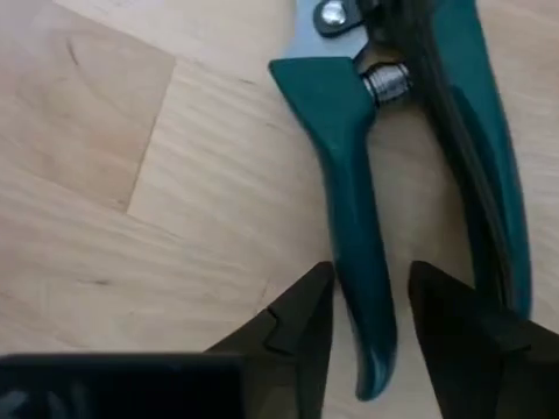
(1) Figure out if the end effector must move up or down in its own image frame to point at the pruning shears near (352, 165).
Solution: Up
